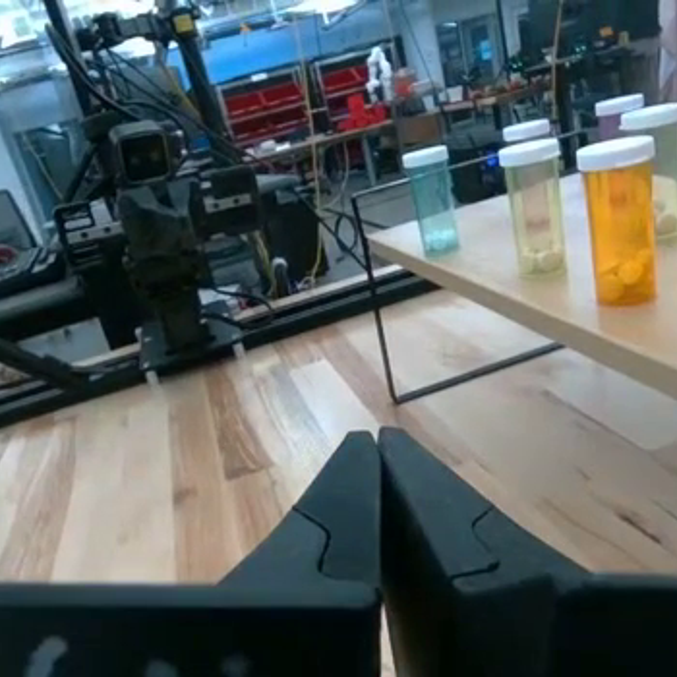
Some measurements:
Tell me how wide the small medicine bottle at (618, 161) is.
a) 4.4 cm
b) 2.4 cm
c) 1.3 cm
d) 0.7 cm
b
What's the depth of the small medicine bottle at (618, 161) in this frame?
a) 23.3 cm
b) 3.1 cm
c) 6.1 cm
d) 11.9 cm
a
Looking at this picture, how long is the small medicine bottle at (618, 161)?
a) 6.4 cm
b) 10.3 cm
a
